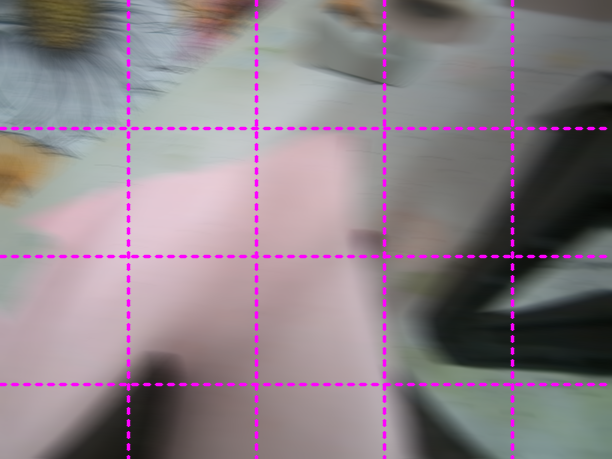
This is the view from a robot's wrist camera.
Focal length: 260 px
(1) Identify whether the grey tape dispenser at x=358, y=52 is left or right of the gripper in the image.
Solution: Right.
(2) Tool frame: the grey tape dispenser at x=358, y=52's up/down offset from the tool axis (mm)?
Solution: 113 mm up.
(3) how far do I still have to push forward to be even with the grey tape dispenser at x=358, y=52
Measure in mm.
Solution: 235 mm.
